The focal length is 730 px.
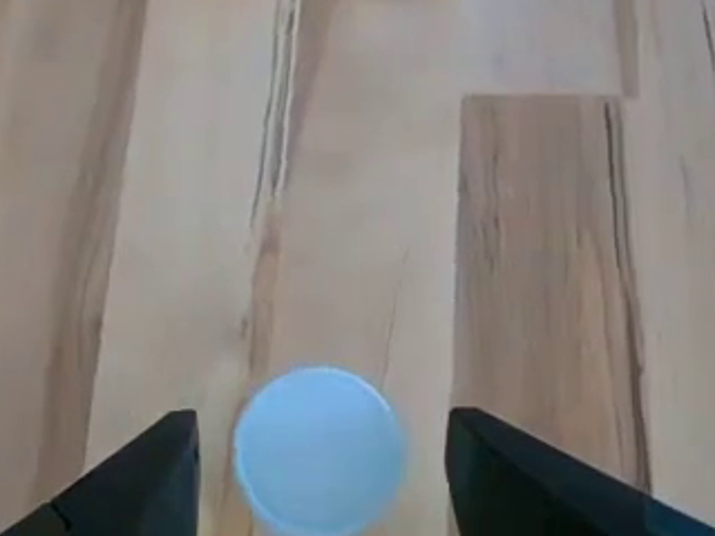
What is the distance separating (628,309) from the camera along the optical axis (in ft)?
0.58

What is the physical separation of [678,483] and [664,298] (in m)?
0.04

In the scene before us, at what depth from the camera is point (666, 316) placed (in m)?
0.18

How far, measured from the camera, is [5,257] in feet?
0.60

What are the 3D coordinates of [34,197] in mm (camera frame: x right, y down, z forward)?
(-88, -19, 188)

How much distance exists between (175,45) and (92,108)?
2.9cm

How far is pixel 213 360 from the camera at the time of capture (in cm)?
17.5

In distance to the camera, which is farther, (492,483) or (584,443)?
(584,443)

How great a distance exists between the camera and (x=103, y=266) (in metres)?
0.18

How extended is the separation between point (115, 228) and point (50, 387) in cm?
4.4

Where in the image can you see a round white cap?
(318, 454)

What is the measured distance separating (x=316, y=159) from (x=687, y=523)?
0.447 ft

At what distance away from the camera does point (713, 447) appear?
0.551 feet

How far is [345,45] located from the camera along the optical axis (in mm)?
200

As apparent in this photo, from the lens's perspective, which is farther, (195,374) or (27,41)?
(27,41)

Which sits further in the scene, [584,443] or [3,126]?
[3,126]

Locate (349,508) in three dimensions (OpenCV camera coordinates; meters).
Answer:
(-0.001, 0.036, 0.106)

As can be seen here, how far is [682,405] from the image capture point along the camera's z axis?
0.561ft
